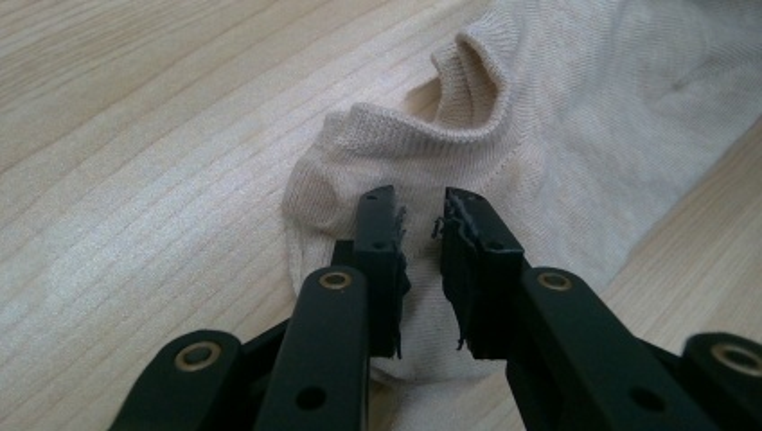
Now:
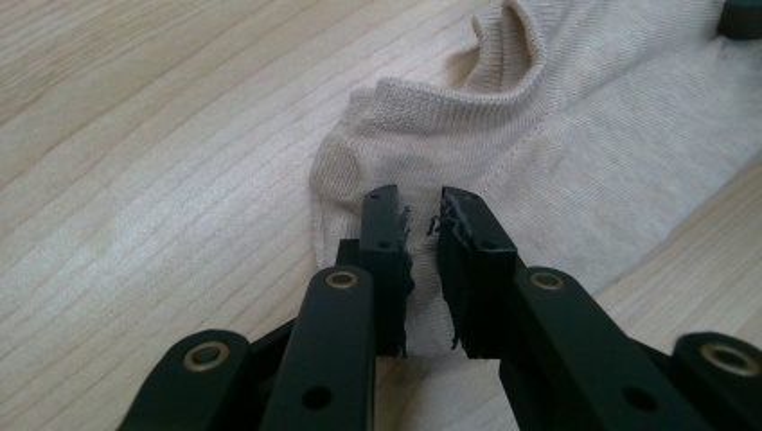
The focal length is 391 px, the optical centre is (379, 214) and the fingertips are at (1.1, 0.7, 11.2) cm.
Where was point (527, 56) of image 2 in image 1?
[491, 85]
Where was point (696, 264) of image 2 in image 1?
[648, 286]
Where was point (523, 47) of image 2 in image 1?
[486, 77]
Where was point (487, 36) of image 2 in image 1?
[447, 72]
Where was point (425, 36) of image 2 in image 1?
[384, 68]
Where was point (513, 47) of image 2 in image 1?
[476, 79]
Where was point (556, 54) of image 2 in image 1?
[521, 77]
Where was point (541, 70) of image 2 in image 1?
[510, 96]
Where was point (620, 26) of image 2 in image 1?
[578, 43]
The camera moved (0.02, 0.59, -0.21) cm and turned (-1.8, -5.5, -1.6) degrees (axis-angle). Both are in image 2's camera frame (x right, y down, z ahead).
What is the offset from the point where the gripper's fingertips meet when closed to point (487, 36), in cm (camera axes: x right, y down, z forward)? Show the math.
Match in image 1: (447, 72)
Lens distortion: small
Without the rotation = (447, 72) rotated by (1.8, 5.5, 1.6) degrees = (492, 57)
Disparity in y = 57 - 36 = 21 px
Pixels from centre = 57 - 214 = -157 px
Depth = (focal length * move down - pixels from centre * move ahead) / disparity = (391 * 0.59 - (-157) * (-0.21)) / 21 = (230.69 - 32.97) / 21 = 197.72 / 21 = 9.4 cm
Right of the camera = (x - centre x) * depth / focal length = (487 - 379) * 9.4 / 391 = 2.6 cm
Down from the camera = (y - centre y) * depth / focal length = (36 - 214) * 9.4 / 391 = -4.3 cm
From the fingertips = (right, down, depth) - fingertips = (2.6, -4.3, 9.4) - (1.1, 0.7, 11.2) = (1.5, -5.0, -1.8) cm
Between the fingers? no
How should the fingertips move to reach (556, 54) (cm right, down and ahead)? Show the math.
Match in image 1: (521, 77)
Lens distortion: small, but there's too little parallax to triangulate reliably
Estimated depth ≈ 10.9 cm
Right of the camera = (x - centre x) * depth / focal length = (556 - 379) * 10.9 / 391 = 4.9 cm
Down from the camera = (y - centre y) * depth / focal length = (54 - 214) * 10.9 / 391 = -4.5 cm
From the fingertips = (right, down, depth) - fingertips = (4.9, -4.5, 10.9) - (1.1, 0.7, 11.2) = (3.8, -5.2, -0.3) cm
Between the fingers? no
